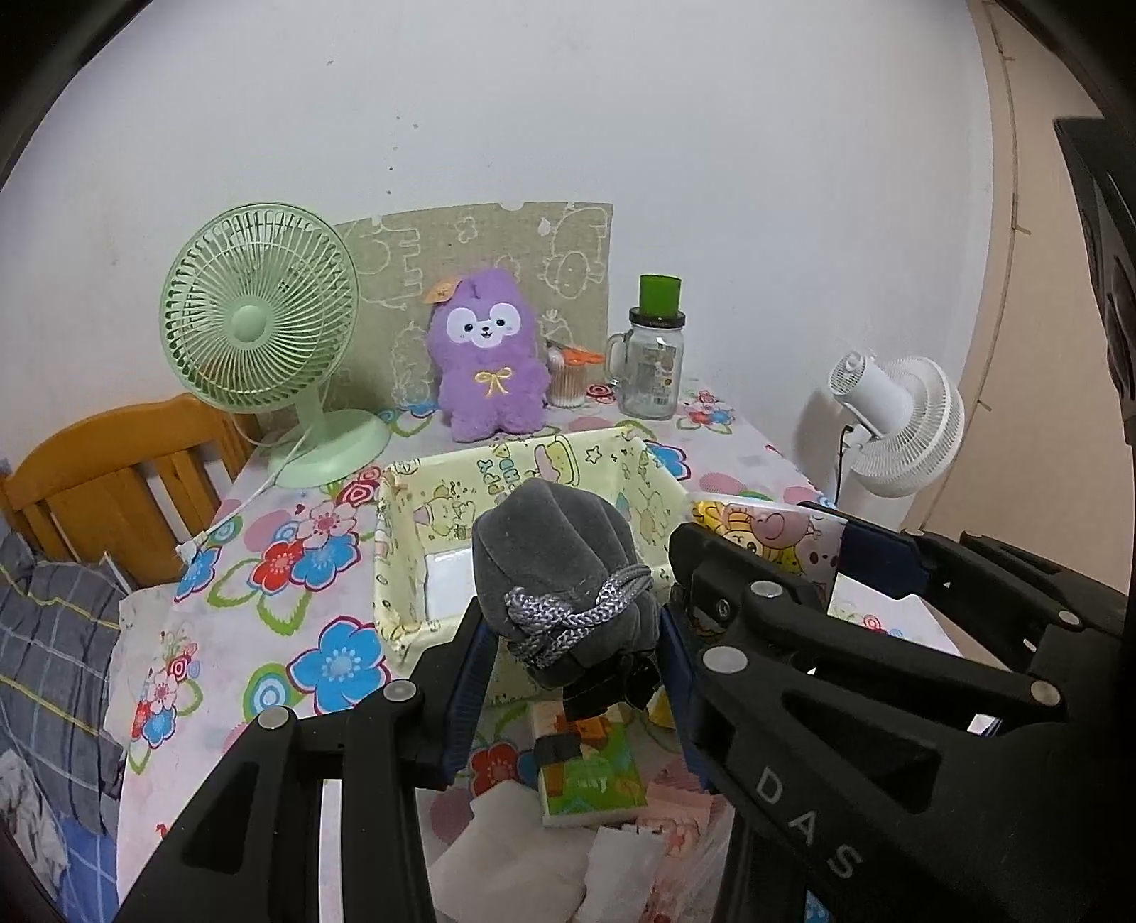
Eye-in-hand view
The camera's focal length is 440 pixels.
### Which side of the image centre is crowded by the green fan, left or right?
Left

### Which fits the blank to make this false, closer to or farther from: 'the green fan is ___ the camera than the dark grey drawstring pouch'?
Closer to

### If you rotated the image a full 360 degrees, which side of the green fan would the green lid be on, left or right?
Right

### Reading the image line by line, starting at the top like a page of text, which of the dark grey drawstring pouch or the green fan comes earlier?
The green fan

### With y measured upward from the image's bottom edge, is the y of the dark grey drawstring pouch greater than the y of the green fan?
No

### Leaving out the nearer of the green fan and the green lid to the camera, is the green fan the one left?
No

